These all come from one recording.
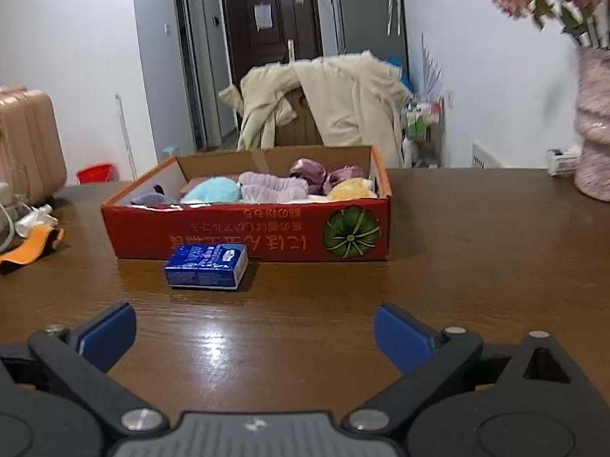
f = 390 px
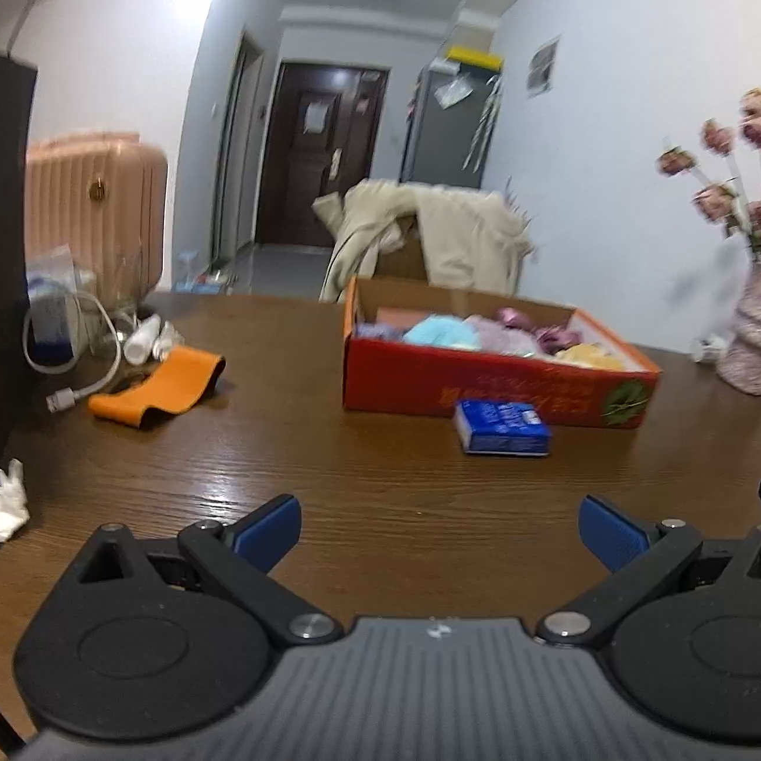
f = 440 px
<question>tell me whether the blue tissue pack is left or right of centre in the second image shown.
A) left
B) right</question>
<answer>B)</answer>
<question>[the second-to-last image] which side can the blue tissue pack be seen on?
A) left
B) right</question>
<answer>A)</answer>
